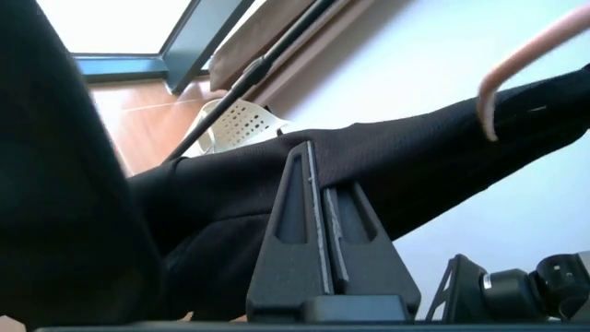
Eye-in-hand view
- How far apart, point to point, are the point at column 541, row 247 and the point at column 256, row 34? [metres]
- Estimated: 1.40 meters.
- If I'm looking through this camera, how far away is the point at column 166, row 17? [metres]
- It's about 1.22 meters away.
- What's the camera's distance to the point at column 404, row 89? [metres]
- Its depth is about 1.26 meters.
- Compute the depth of the point at column 256, row 34 in camera coordinates. [metres]
- 1.23 meters, roughly.
